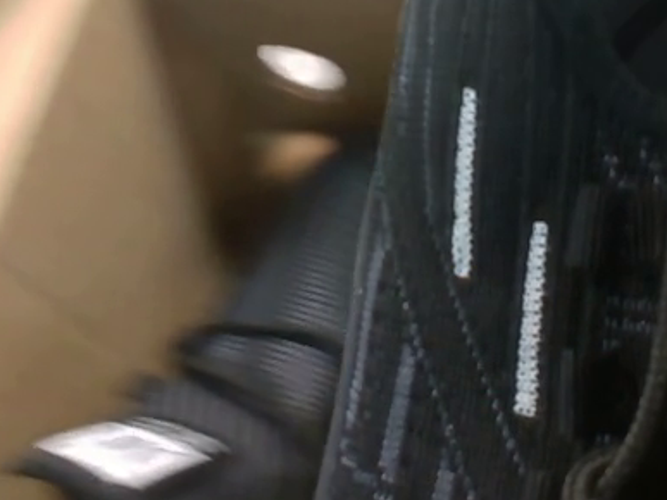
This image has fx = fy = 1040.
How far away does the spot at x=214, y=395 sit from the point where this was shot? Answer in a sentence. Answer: The camera is separated from the spot at x=214, y=395 by 32.5 cm.
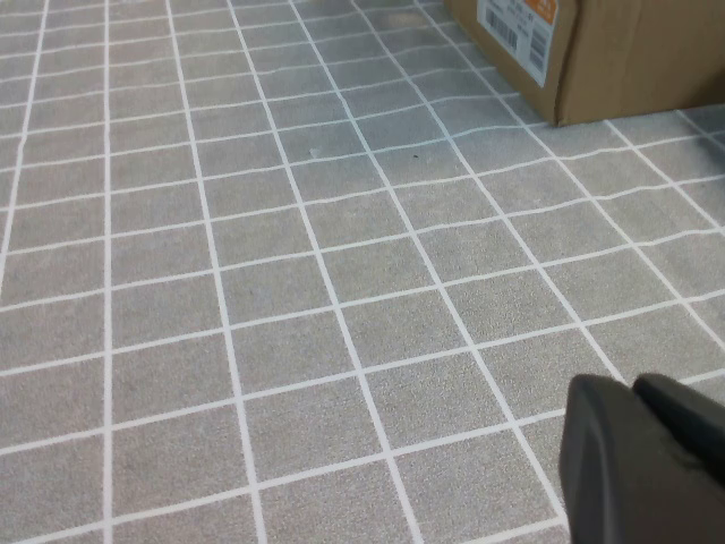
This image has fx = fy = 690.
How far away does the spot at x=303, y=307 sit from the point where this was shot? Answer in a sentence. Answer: The camera is separated from the spot at x=303, y=307 by 30.1 cm.
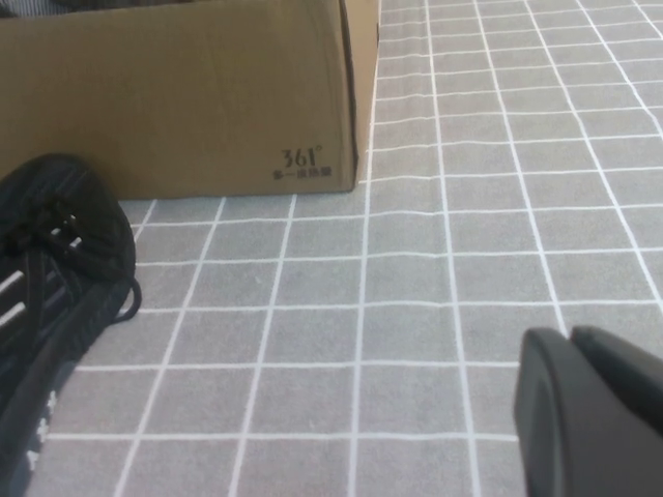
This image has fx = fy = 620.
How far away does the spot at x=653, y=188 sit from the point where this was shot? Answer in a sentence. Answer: The camera is separated from the spot at x=653, y=188 by 37.8 cm.
